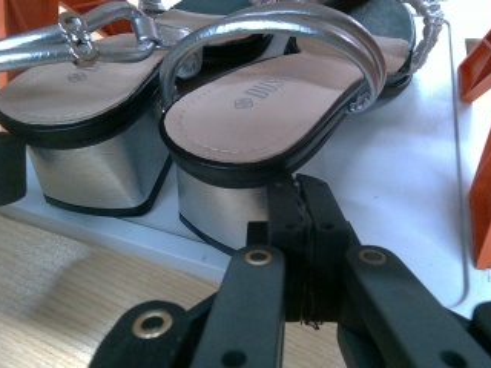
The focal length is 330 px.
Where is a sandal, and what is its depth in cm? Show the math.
Position in the image: (241, 135)
Edges: (181, 41), (309, 158)
Apparent span = sqrt((309 - 181)^2 + (158 - 41)^2) = 173 px
True span ≈ 5.0 cm
Distance = focal length * true span / apparent span = 330 * 5.0 / 173 = 9.5 cm
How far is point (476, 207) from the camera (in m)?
0.139
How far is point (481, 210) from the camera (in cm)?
13.4
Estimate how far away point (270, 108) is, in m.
0.115
